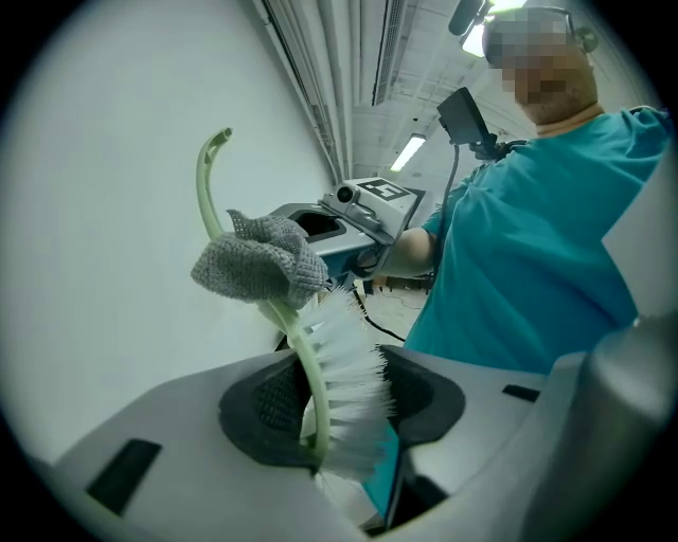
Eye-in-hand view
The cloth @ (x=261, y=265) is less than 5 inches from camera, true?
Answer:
yes
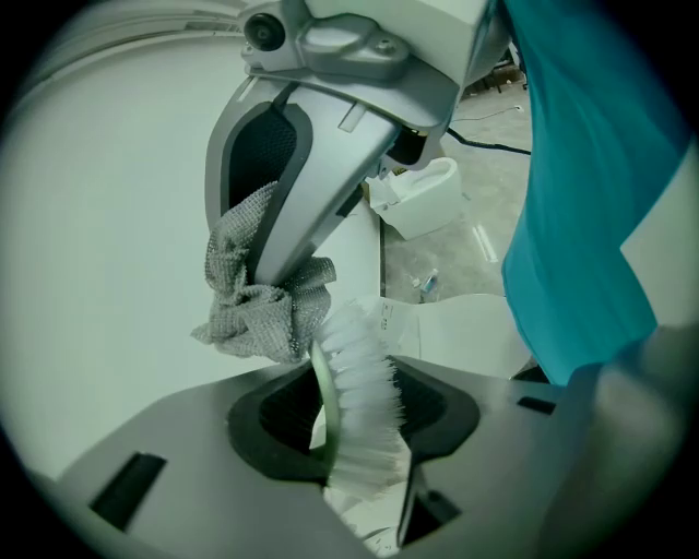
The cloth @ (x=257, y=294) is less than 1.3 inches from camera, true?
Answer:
no
